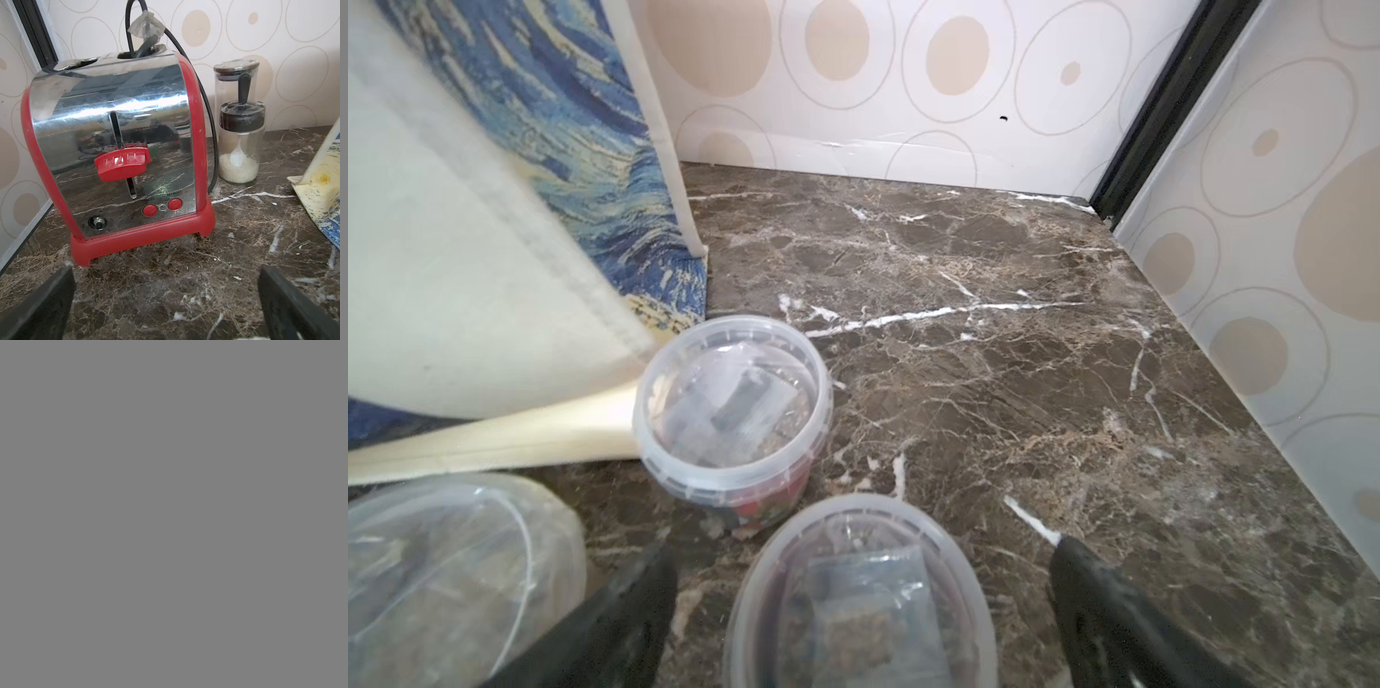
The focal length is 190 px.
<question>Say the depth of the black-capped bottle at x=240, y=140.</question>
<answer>27.5 cm</answer>
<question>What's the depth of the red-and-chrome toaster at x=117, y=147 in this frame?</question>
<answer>16.6 cm</answer>
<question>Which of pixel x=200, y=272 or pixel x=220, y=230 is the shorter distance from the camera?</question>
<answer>Pixel x=200, y=272</answer>
